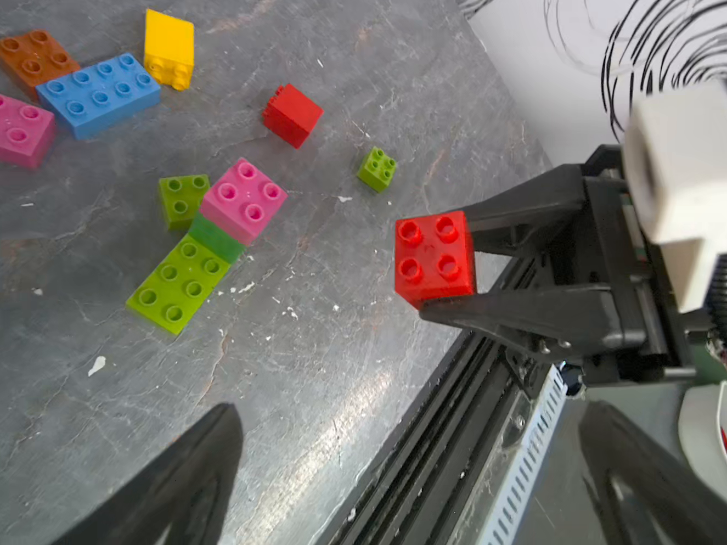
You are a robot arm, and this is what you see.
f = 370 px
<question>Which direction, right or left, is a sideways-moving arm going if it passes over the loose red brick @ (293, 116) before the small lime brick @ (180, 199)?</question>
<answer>Left.</answer>
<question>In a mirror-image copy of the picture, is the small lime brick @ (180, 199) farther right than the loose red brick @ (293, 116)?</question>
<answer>Yes.</answer>
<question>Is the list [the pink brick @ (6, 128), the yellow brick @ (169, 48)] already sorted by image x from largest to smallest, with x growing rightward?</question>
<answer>No.</answer>
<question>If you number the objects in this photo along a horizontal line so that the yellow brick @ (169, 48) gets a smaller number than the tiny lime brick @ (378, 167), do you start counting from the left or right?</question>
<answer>Left.</answer>
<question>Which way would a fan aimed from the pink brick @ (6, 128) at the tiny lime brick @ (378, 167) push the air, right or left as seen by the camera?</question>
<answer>Right.</answer>
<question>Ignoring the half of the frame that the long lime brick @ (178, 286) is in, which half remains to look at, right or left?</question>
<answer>Right.</answer>
